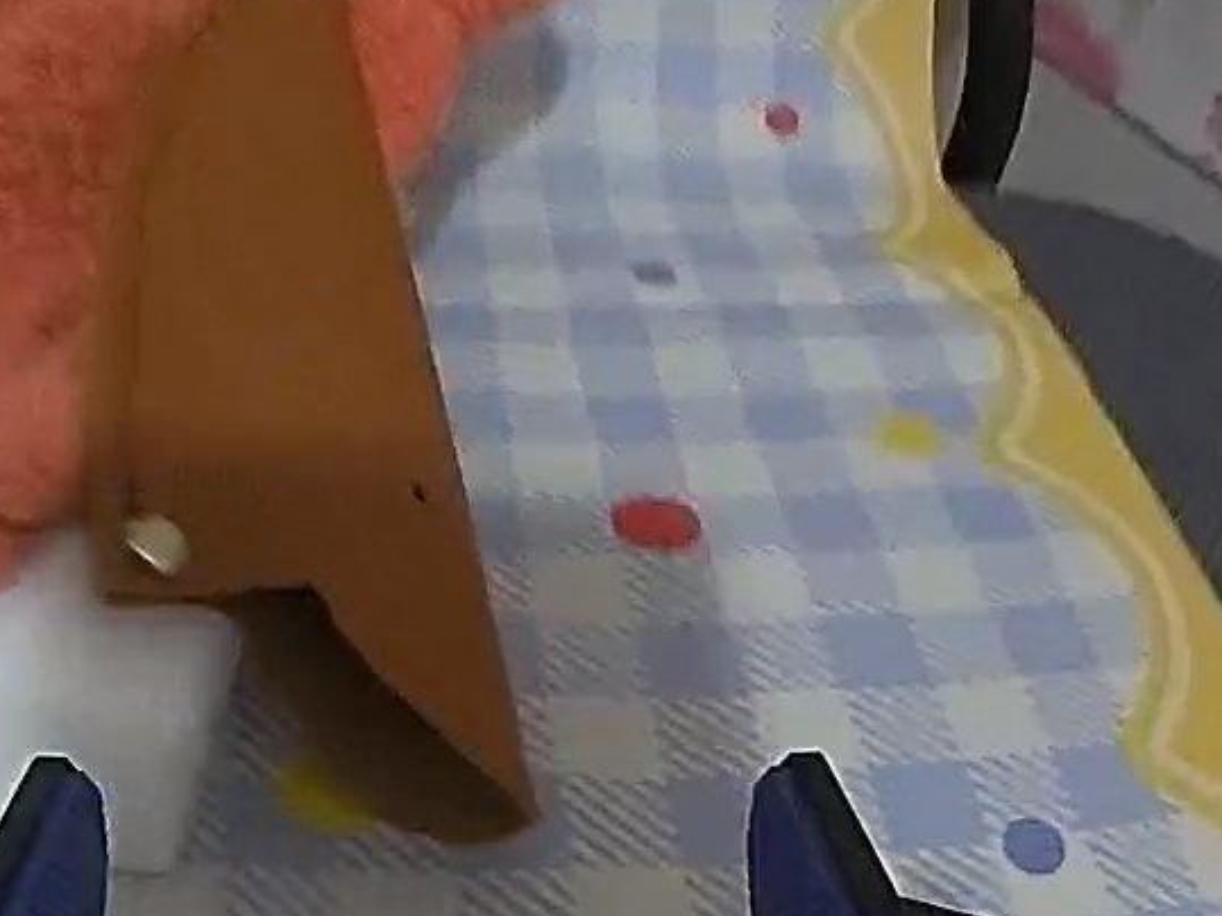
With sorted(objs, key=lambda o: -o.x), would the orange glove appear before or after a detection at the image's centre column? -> After.
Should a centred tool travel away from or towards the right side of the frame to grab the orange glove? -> Away from.
